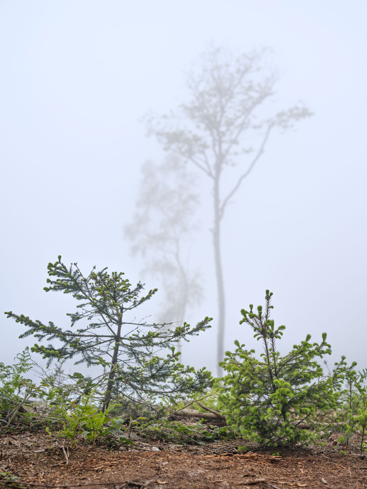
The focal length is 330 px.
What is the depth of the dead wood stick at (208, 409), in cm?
311.5
